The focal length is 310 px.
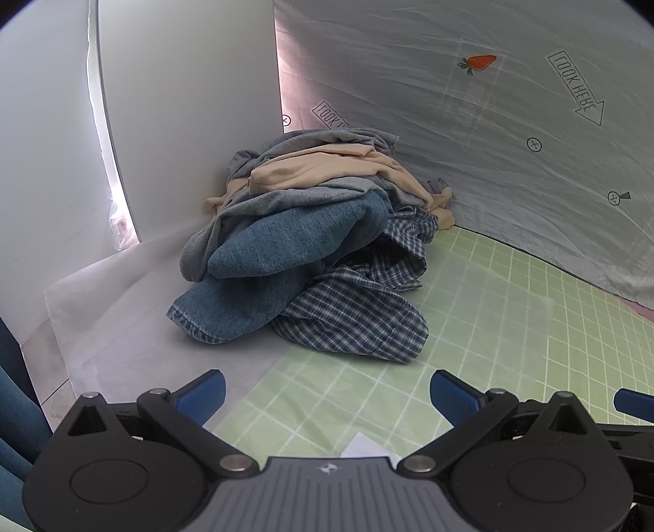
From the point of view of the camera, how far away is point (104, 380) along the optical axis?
0.894 ft

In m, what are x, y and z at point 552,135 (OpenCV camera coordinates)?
(0.398, -0.247, 0.411)

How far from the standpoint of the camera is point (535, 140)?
43.8cm

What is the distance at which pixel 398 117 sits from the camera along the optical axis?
568mm

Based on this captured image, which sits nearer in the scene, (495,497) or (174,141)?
(495,497)

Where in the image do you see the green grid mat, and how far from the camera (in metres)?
(473, 350), 0.331 metres

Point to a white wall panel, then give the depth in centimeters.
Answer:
(182, 100), 41.9 centimeters

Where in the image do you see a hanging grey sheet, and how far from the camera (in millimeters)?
(473, 141), 516 millimeters

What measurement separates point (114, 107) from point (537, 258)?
2.525 ft

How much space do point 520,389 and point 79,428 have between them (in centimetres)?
38.1

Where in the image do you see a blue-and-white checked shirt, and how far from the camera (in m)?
(357, 316), 0.323 m

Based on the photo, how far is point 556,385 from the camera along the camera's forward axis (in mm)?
282

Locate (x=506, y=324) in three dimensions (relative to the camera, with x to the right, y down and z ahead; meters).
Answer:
(0.244, 0.074, 0.368)

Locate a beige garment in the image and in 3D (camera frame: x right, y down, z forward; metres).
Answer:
[320,171], at (-0.008, -0.109, 0.347)

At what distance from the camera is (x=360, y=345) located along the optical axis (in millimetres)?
308

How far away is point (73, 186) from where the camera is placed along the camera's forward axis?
0.34m

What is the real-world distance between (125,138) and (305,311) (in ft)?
1.20

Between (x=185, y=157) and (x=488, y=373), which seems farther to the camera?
(x=185, y=157)

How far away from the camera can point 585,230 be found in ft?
1.48

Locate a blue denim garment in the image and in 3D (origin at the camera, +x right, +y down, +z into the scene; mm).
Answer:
(261,267), at (-62, 1, 293)

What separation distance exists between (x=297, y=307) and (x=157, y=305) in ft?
0.68

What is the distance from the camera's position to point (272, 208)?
0.33 meters

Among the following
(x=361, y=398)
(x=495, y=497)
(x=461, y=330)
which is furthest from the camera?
(x=461, y=330)
